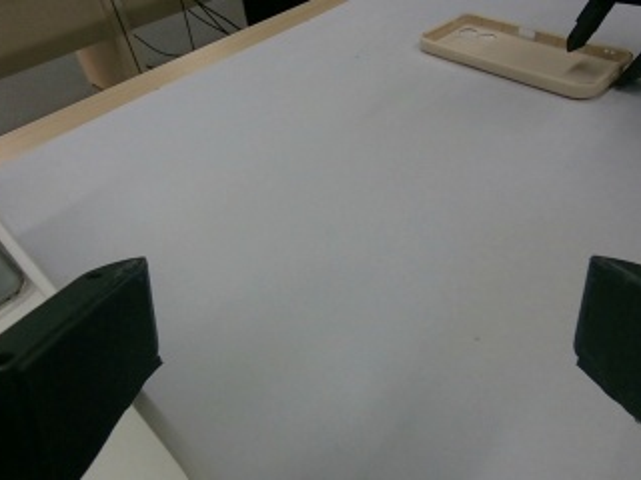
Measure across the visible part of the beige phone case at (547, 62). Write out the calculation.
Actual size ≈ 17.3 cm
Opposite edges: (426, 34), (616, 78)
Size in pixels = √((616 − 426)² + (78 − 34)²) = 195 px
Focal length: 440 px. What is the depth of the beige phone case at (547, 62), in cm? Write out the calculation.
Distance = focal length × actual size / size in pixels = 440 × 17.3 / 195 = 39.0 cm
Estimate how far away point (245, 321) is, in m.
0.215
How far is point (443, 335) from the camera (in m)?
0.201
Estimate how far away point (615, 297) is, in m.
0.082
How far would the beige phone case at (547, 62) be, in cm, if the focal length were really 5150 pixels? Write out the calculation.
Distance = focal length × actual size / size in pixels = 5150 × 17.3 / 195 = 456.9 cm
